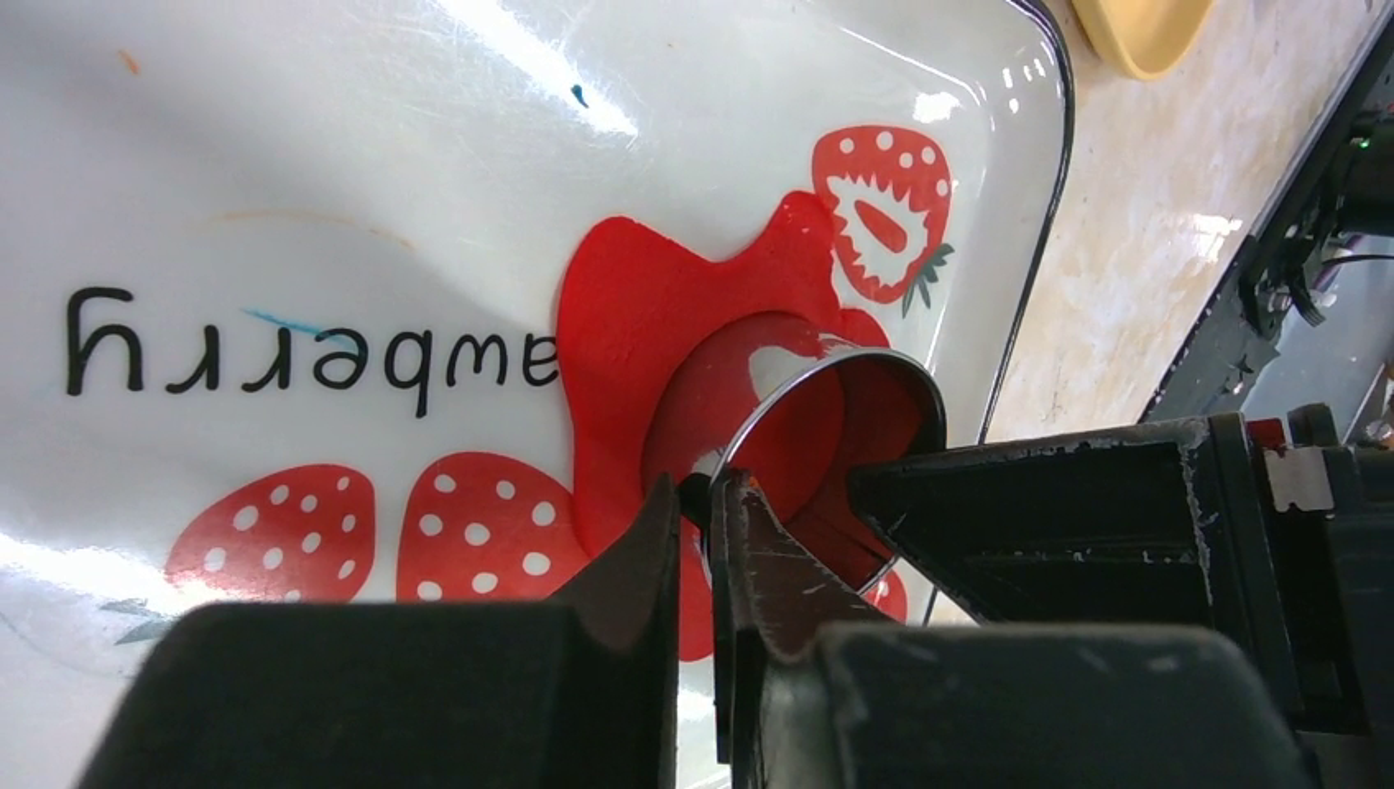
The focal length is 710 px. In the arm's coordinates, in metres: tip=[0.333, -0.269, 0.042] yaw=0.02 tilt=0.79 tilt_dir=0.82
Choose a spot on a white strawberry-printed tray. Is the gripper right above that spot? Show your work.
White strawberry-printed tray: at (326, 188)
Spot straight below the gripper: (674, 464)
Gap right in the image ~ -0.060 m
Gap up in the image ~ 0.061 m
Image right, in the arm's axes = (cos(yaw), sin(yaw)) = (cos(0.02), sin(0.02)) = (1.000, 0.020)
Image up, in the arm's axes = (-sin(yaw), cos(yaw)) = (-0.020, 1.000)
Move = gap right * image right + gap up * image up = -0.060 * (1.000, 0.020) + 0.061 * (-0.020, 1.000) = (-0.061, 0.060) m
Goal = tip + move = (0.333, -0.269) + (-0.061, 0.060) = (0.272, -0.209) m
Length of the move = sqrt((-0.061)**2 + 0.060**2) = 0.086 m
Lined up (within 0.02 m)? 0.086 >= 0.02, so no
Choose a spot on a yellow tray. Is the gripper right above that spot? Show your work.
Yellow tray: at (1149, 33)
Spot straight below the gripper: (674, 464)
Gap right in the image ~ 0.199 m
Gap up in the image ~ 0.106 m
Image right, in the arm's axes = (cos(yaw), sin(yaw)) = (cos(0.02), sin(0.02)) = (1.000, 0.020)
Image up, in the arm's axes = (-sin(yaw), cos(yaw)) = (-0.020, 1.000)
Move = gap right * image right + gap up * image up = 0.199 * (1.000, 0.020) + 0.106 * (-0.020, 1.000) = (0.197, 0.110) m
Goal = tip + move = (0.333, -0.269) + (0.197, 0.110) = (0.530, -0.159) m
Length of the move = sqrt(0.197**2 + 0.110**2) = 0.226 m
Lined up (within 0.02 m)? 0.226 >= 0.02, so no
